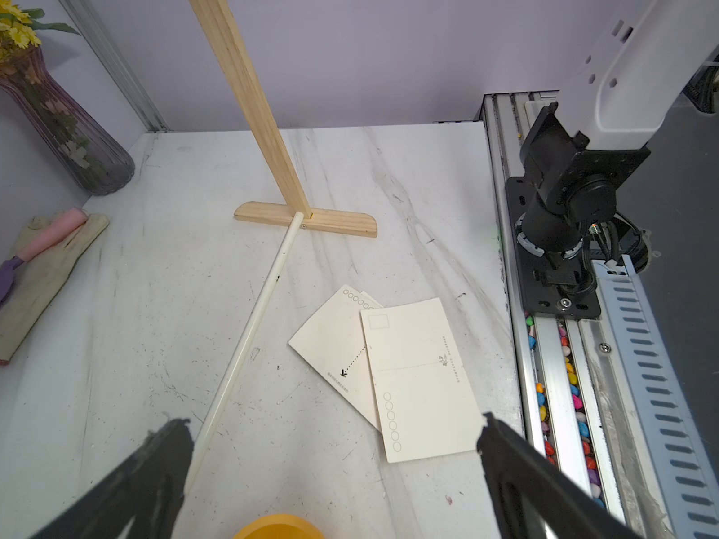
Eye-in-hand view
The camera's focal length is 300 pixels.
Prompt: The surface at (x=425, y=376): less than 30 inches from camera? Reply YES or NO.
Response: YES

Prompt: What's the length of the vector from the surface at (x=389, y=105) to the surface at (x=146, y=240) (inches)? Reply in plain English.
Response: Straight line: 19.5 inches.

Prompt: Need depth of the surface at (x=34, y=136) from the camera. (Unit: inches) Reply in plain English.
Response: It's about 18.6 inches away.

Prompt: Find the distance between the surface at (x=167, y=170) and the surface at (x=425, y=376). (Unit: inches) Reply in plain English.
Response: About 22.7 inches.

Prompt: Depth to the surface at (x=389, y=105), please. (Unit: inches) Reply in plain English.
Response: 23.6 inches.

